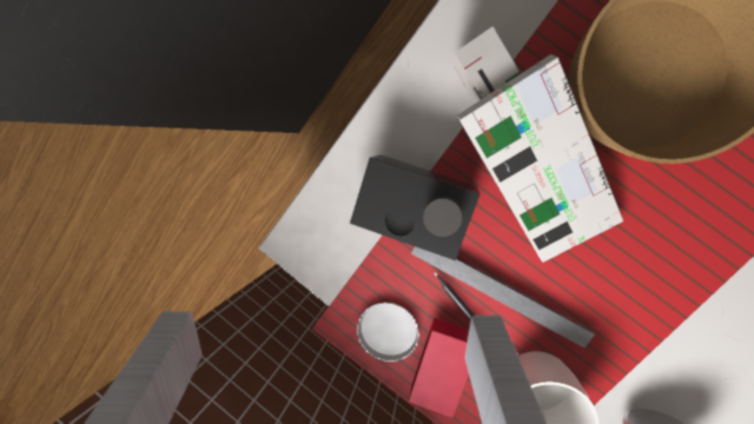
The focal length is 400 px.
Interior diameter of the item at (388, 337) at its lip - 86 mm
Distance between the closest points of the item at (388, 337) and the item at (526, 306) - 78 mm
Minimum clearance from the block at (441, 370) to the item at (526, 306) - 61 mm
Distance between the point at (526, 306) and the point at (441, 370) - 141 mm
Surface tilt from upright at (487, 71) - 90 deg
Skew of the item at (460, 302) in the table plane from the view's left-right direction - 49 deg
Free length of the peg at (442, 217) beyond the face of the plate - 25 mm
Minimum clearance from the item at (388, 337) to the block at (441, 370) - 12 mm
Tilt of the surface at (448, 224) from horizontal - 0 deg
